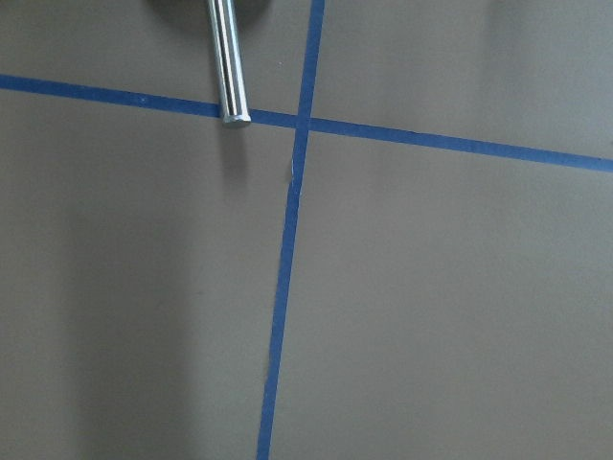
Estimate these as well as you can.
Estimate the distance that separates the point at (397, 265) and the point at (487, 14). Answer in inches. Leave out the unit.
8.2
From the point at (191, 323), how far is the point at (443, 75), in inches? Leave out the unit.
10.8
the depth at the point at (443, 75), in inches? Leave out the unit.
13.6
